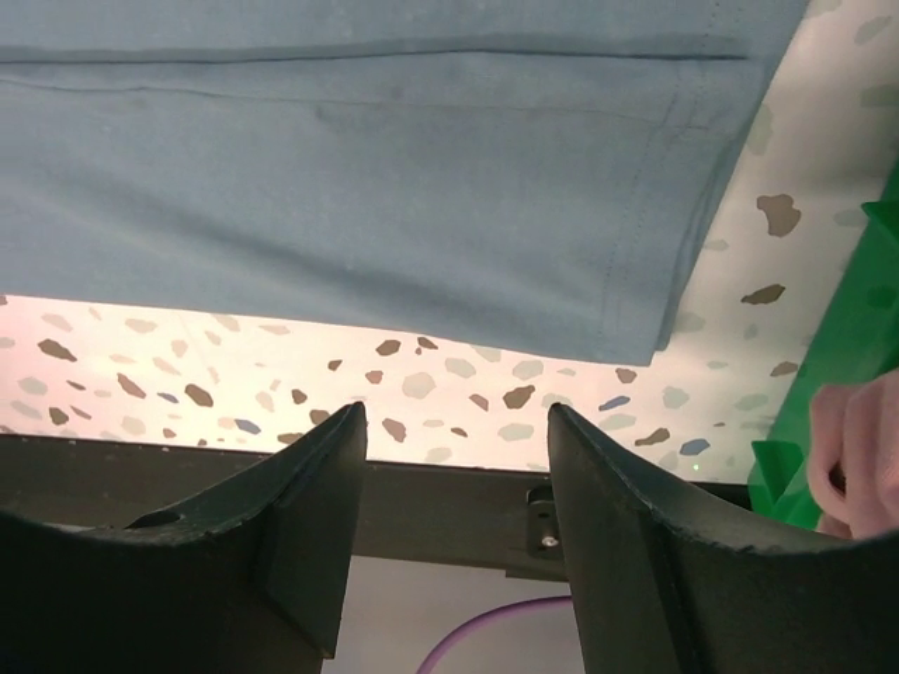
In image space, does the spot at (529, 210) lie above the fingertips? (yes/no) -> yes
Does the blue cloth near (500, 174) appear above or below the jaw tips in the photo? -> above
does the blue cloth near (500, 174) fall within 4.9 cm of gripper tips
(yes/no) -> no
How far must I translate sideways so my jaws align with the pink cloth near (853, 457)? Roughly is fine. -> right: 10 cm
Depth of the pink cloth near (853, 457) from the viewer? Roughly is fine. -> ~13 cm
